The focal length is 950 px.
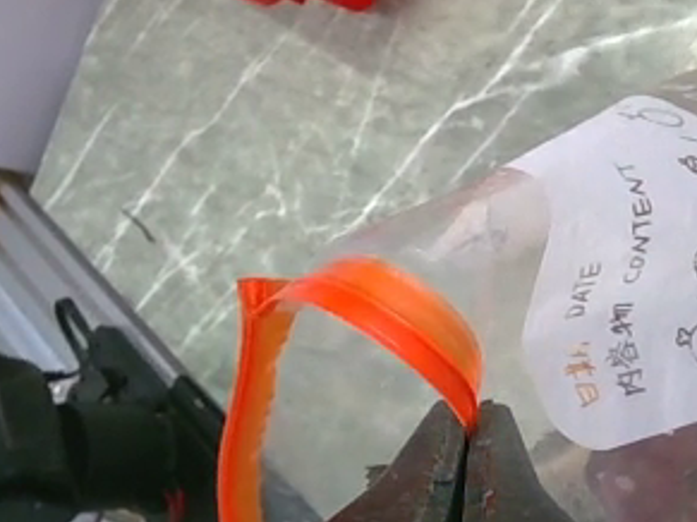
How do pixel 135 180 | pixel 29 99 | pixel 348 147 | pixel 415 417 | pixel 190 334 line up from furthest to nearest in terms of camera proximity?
pixel 29 99 → pixel 135 180 → pixel 190 334 → pixel 348 147 → pixel 415 417

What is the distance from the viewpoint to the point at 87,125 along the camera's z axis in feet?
2.307

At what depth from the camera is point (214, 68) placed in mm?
604

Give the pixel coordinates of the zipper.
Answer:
(348, 307)

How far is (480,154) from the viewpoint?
1.464 ft

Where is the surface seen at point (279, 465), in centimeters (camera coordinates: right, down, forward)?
(-3.6, 11.2, 51.9)

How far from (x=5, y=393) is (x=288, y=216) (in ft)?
0.555

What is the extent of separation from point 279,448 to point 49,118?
0.378 metres

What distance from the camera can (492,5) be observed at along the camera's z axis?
0.454m

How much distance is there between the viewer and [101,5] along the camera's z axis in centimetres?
74.1

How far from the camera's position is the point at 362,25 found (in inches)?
20.31

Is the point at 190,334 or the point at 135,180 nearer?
the point at 190,334

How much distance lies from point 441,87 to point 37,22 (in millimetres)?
383

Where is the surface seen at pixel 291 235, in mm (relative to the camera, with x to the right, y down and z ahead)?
(-30, -14, 537)

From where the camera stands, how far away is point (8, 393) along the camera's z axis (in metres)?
0.493

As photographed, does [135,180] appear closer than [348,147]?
No

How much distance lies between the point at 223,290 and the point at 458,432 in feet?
1.495

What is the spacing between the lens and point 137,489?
0.548 m
